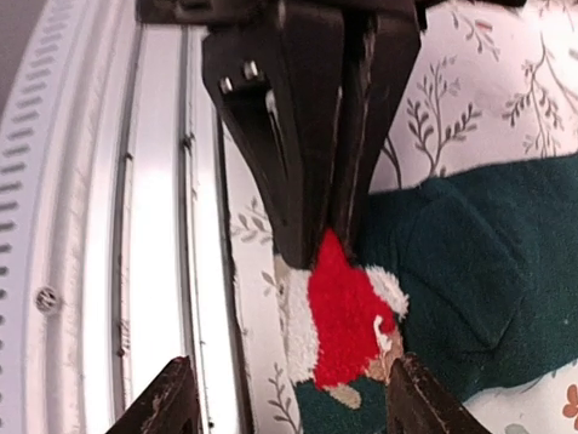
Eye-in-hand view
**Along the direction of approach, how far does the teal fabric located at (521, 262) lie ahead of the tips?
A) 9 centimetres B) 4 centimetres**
B) 4 centimetres

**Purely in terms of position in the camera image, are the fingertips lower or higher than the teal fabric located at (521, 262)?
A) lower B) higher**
A) lower

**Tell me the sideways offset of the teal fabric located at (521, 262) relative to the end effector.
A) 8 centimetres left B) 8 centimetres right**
B) 8 centimetres right

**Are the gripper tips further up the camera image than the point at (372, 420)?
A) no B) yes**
B) yes

